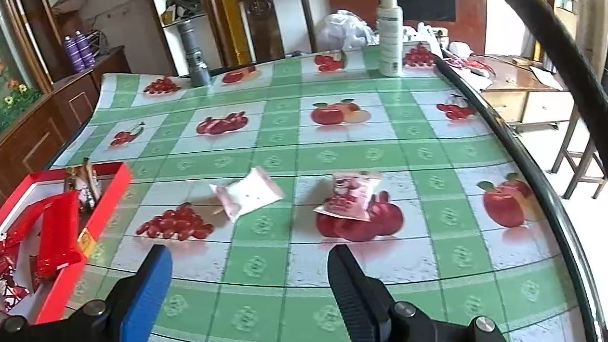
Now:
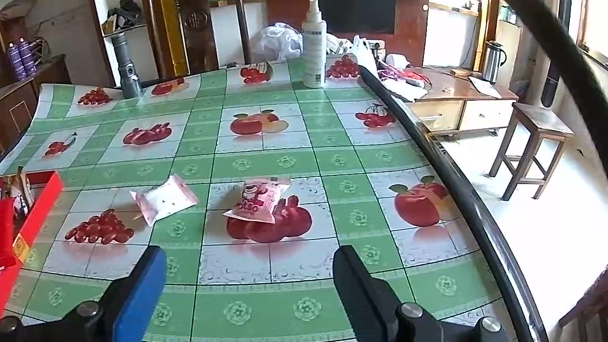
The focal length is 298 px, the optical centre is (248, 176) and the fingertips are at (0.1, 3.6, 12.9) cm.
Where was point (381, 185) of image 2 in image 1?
[469, 182]
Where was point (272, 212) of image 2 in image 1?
[366, 209]
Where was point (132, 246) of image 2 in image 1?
[212, 244]
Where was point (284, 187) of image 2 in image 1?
[376, 182]
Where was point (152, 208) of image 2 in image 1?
[235, 202]
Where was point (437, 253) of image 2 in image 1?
[523, 256]
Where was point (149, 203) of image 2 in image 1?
[231, 197]
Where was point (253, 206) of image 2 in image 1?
[345, 202]
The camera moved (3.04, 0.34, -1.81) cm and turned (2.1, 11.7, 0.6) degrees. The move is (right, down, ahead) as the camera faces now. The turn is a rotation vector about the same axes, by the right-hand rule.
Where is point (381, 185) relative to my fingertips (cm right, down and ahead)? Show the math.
Same point in image 1: (469, 182)
Lens distortion: too large to triangulate
Estimated depth ≈ 32.7 cm
Right of the camera ≈ 15.9 cm
Down from the camera ≈ 1.1 cm
Offset = (right, down, depth) - fingertips = (15.9, 1.1, 32.7) - (0.1, 3.6, 12.9) = (15.8, -2.5, 19.8) cm
Is that point where the fingertips would close? no
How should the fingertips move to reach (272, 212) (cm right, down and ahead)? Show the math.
Same point in image 1: (366, 209)
Lens distortion: too large to triangulate
Estimated depth ≈ 29.2 cm
Right of the camera = (x - centre x) * depth / focal length = (272 - 248) * 29.2 / 298 = 2.4 cm
Down from the camera = (y - centre y) * depth / focal length = (212 - 176) * 29.2 / 298 = 3.5 cm
Offset = (right, down, depth) - fingertips = (2.4, 3.5, 29.2) - (0.1, 3.6, 12.9) = (2.3, -0.1, 16.3) cm
Is that point where the fingertips would close? no
